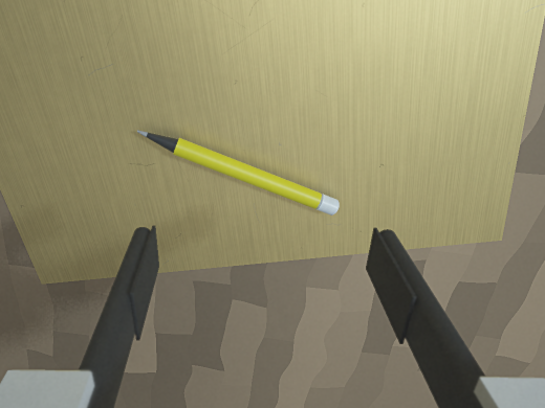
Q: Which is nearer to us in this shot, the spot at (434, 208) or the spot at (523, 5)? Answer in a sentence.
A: The spot at (523, 5) is closer to the camera.
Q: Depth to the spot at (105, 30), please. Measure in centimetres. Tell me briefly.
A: Depth: 16.2 cm.
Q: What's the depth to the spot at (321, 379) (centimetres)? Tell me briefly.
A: Depth: 27.3 cm.
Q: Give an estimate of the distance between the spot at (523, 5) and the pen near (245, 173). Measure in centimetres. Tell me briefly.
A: ~13.0 cm
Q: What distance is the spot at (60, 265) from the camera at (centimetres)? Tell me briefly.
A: Depth: 21.7 cm.
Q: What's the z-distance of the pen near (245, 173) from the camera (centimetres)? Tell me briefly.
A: 18.9 cm from the camera.
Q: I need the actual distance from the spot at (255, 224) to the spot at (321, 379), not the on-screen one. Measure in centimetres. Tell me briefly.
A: approx 12.7 cm
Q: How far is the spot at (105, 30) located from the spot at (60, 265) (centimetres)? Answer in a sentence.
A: They're about 13.0 cm apart.
